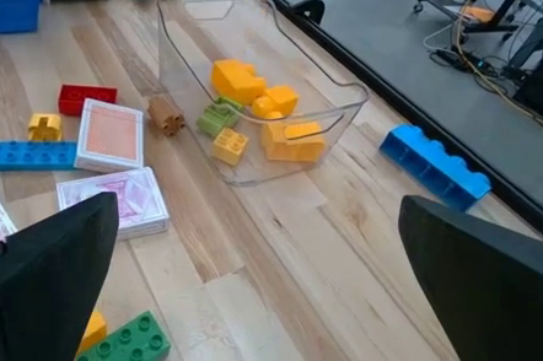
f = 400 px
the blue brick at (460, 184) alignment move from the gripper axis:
right 26 centimeters, then down 16 centimeters
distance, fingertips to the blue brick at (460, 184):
45 centimeters
